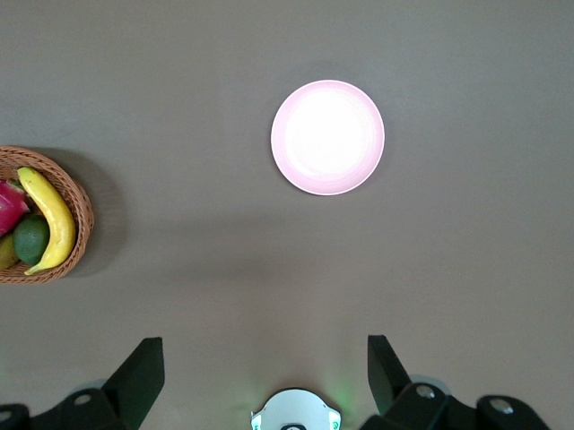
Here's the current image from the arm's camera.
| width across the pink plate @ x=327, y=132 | 20cm |
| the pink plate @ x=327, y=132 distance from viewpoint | 62cm |
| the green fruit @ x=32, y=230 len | 8cm |
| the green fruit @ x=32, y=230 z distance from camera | 59cm |
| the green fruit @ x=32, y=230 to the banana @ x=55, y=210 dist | 5cm |
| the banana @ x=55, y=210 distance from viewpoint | 60cm |
